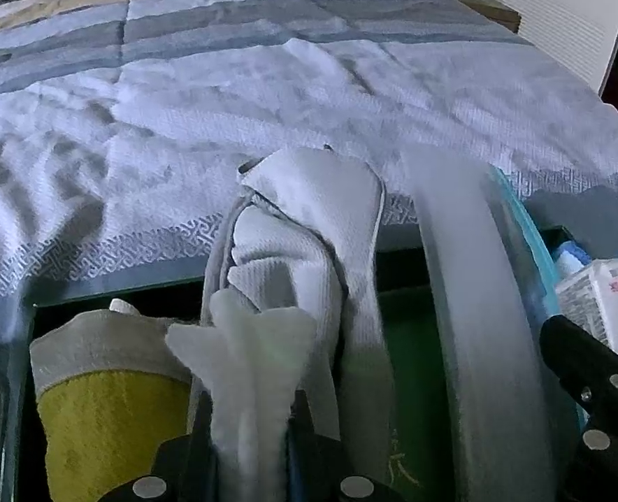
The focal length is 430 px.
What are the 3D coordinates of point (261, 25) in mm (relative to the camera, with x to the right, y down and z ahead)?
(-56, -315, 542)

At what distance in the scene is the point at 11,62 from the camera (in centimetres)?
48.9

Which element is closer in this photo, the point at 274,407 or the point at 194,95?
the point at 274,407

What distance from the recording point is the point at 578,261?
0.205m

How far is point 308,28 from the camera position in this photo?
1.760 ft

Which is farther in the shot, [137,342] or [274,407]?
[137,342]

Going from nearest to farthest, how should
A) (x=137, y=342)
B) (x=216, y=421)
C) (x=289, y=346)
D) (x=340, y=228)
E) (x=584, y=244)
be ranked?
1. (x=216, y=421)
2. (x=289, y=346)
3. (x=137, y=342)
4. (x=340, y=228)
5. (x=584, y=244)

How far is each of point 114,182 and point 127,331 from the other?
0.166 m

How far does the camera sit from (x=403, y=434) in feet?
0.584

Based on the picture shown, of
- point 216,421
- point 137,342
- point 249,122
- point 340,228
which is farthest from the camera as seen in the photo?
point 249,122

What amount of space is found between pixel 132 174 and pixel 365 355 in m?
0.219

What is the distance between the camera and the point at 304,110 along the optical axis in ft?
1.136

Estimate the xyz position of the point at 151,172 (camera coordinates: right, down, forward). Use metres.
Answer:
(-0.109, -0.057, 0.287)

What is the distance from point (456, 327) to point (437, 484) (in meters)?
0.069

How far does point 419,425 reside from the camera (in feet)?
0.594

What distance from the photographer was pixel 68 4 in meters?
0.740

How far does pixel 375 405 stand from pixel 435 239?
0.094 meters

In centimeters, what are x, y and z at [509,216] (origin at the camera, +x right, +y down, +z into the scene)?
(11.1, -2.1, 22.1)

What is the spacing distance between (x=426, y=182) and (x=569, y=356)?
5.14 inches

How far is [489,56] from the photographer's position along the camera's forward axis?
20.38 inches

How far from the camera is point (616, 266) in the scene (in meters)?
0.114

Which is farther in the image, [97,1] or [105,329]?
[97,1]

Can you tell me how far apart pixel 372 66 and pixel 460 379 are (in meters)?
0.378
